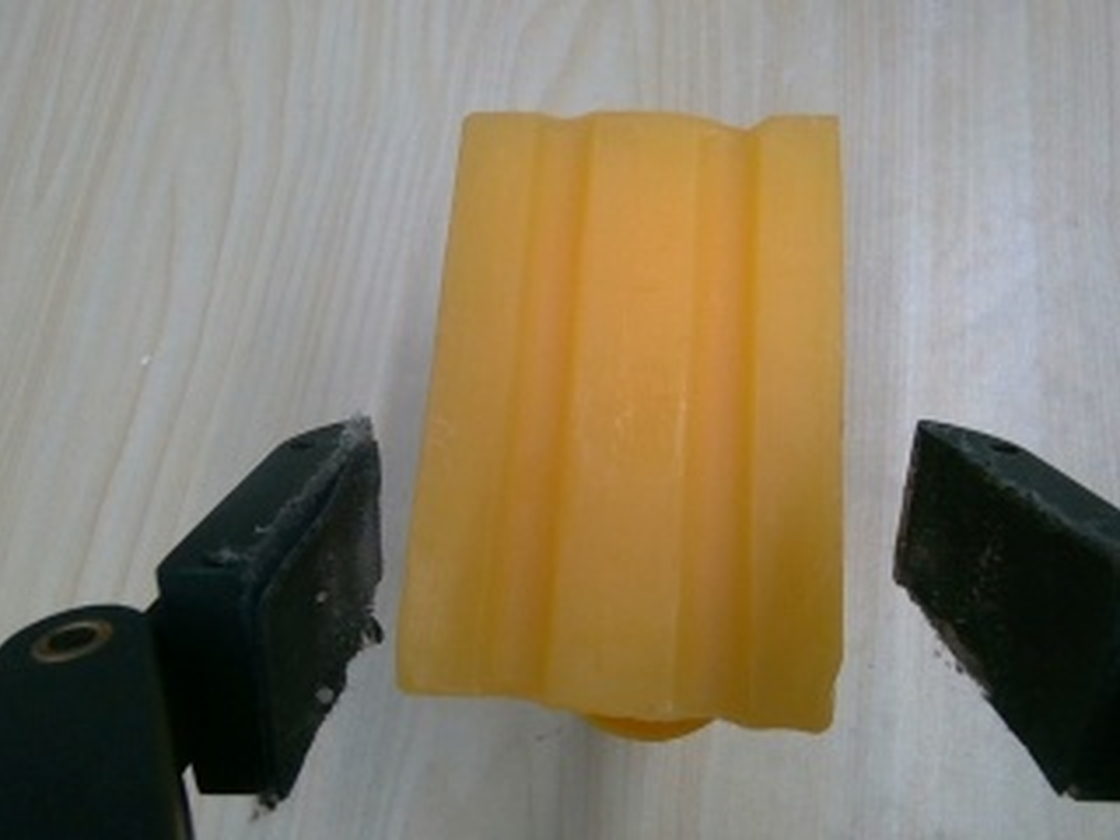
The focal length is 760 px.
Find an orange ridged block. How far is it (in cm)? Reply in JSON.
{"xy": [621, 586], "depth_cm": 11.9}
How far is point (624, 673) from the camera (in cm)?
11.7
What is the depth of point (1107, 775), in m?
0.07
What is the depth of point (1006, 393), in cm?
20.8
